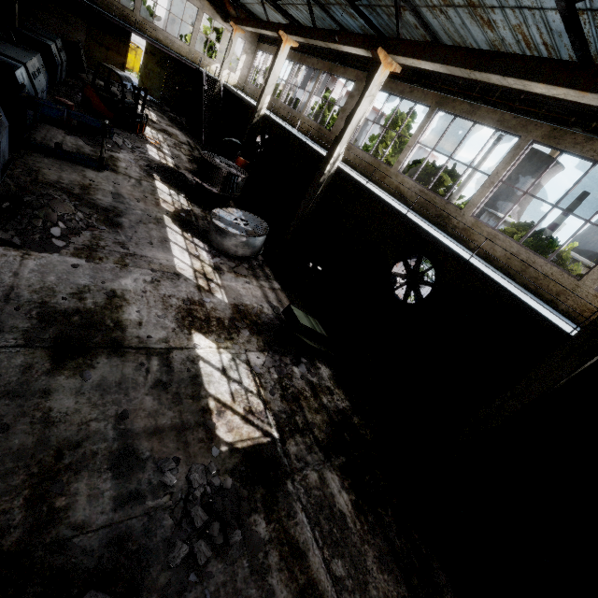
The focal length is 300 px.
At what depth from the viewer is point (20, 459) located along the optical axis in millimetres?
3744

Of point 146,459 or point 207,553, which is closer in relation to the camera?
point 207,553

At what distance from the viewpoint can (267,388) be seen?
6.59 meters

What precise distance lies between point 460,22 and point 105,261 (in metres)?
13.0

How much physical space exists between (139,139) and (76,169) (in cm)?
705

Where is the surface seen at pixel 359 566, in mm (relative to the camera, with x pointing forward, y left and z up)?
(4645, -936, -4158)

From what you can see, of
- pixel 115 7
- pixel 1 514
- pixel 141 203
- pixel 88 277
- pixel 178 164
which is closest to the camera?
pixel 1 514

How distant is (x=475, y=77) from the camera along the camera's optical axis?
7.95 metres

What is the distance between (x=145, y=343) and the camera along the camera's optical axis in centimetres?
598

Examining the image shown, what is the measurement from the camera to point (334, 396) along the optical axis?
7430 mm

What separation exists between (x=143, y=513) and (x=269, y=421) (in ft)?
8.26

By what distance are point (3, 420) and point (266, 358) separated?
4.60 meters

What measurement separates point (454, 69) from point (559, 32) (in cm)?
248

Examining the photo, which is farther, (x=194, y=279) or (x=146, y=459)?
(x=194, y=279)

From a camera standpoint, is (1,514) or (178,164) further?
(178,164)

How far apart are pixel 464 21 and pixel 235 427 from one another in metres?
13.5

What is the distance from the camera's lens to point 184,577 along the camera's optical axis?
142 inches

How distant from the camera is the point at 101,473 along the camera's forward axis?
402cm

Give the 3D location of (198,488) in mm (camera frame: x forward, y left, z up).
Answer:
(4430, 1488, -2803)

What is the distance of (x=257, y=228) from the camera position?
1066 cm

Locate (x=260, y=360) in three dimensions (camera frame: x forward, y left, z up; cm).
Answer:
(717, 93, -147)

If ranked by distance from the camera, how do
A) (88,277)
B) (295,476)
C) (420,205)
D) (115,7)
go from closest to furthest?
1. (295,476)
2. (88,277)
3. (420,205)
4. (115,7)

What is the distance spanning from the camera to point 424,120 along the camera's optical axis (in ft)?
39.9
